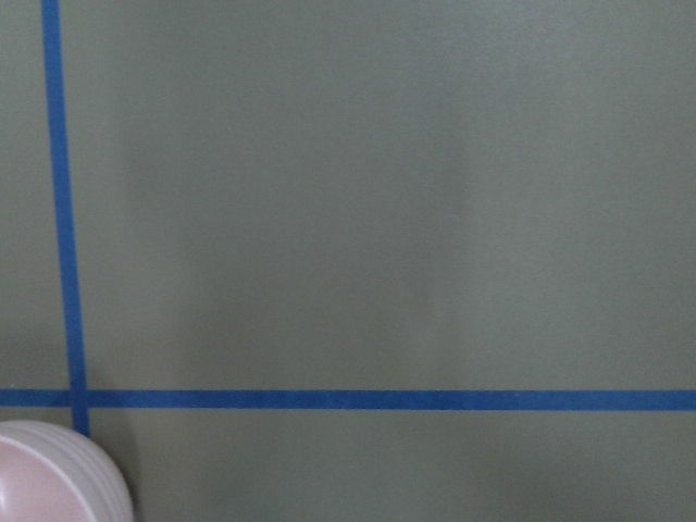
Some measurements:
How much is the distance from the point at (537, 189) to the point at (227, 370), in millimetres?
177 mm.

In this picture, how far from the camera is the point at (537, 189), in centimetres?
24 cm.

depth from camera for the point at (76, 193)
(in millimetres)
257 mm.

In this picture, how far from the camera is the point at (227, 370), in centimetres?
26 cm.

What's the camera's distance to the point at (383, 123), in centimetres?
24 cm.

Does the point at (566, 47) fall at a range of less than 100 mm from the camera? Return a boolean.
False

